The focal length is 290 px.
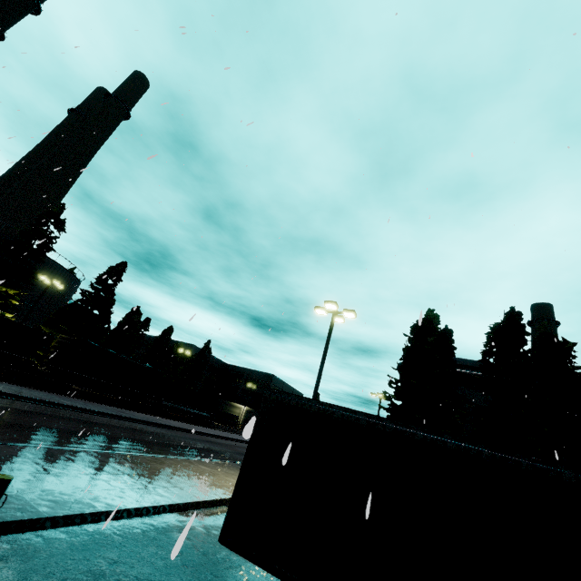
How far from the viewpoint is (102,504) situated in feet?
23.6

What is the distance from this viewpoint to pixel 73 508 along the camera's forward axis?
6.50 m

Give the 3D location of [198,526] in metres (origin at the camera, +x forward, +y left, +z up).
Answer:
(8.16, 2.59, -6.65)

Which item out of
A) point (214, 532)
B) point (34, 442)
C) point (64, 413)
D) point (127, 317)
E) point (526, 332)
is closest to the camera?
point (214, 532)

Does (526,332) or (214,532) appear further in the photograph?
(526,332)

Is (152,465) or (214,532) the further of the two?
(152,465)

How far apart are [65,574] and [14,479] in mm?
3709

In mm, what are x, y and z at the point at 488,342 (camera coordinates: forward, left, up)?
(18562, -12675, -3335)

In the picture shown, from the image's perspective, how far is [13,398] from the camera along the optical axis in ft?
59.0

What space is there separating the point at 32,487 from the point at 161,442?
1476 cm

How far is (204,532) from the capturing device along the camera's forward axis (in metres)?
7.95

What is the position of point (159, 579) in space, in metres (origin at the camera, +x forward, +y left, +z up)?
(5.35, 2.42, -5.33)

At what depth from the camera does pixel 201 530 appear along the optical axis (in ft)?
26.3

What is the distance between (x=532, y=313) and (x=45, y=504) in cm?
5160

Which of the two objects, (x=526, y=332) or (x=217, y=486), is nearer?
(x=217, y=486)

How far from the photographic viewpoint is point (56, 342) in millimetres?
28562

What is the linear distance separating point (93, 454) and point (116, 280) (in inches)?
1404

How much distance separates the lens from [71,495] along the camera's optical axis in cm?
712

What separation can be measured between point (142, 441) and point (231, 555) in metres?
14.0

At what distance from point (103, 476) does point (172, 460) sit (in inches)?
230

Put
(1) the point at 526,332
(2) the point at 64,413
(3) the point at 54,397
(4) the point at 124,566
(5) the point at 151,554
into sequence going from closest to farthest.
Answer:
1. (4) the point at 124,566
2. (5) the point at 151,554
3. (1) the point at 526,332
4. (2) the point at 64,413
5. (3) the point at 54,397

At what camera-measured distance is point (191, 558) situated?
641 cm

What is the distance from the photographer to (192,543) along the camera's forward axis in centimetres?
713
